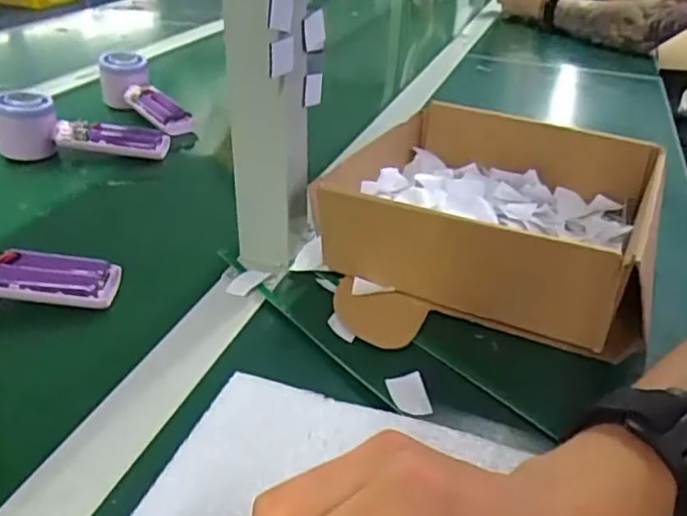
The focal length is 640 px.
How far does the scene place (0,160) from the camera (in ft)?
2.09

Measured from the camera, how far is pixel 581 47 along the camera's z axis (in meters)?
1.11

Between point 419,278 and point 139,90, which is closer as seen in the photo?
point 419,278

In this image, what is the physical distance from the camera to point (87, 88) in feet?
2.76

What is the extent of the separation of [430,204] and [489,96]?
20.61 inches

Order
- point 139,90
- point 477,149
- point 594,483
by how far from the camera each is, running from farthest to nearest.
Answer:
point 139,90
point 477,149
point 594,483

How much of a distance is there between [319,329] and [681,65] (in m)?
1.36

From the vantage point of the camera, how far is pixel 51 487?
0.994 ft

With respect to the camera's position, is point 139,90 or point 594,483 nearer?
point 594,483

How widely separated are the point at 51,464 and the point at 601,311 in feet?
1.02

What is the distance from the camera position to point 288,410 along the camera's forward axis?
33.6cm

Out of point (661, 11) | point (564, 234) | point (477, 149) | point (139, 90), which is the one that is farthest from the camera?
point (661, 11)

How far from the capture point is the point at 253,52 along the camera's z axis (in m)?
0.39

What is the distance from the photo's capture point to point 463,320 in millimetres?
422

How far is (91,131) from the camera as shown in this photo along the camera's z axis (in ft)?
2.08

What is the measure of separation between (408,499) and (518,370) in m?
0.21

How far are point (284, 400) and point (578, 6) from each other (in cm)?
105.8

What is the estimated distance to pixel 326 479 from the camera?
0.693 feet

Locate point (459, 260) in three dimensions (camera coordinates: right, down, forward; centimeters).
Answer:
(7.4, 0.1, 40.3)

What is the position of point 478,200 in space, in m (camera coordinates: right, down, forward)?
(0.111, -0.047, 0.521)

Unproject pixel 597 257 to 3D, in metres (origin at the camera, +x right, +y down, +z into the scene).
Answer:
(0.145, 0.000, 0.361)

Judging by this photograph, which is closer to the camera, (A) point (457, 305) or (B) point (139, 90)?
(A) point (457, 305)

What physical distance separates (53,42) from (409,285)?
0.97m
